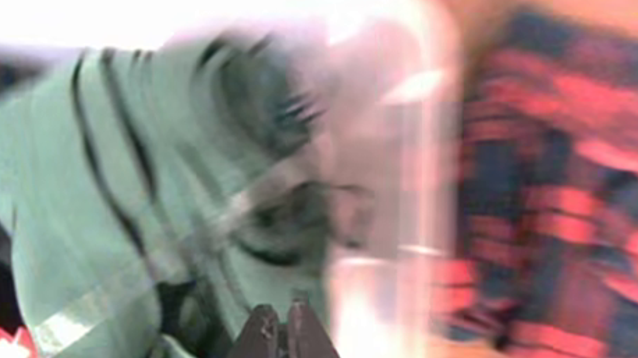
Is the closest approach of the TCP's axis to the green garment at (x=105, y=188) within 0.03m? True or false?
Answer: False
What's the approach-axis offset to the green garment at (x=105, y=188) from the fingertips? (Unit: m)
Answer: Roughly 0.099m
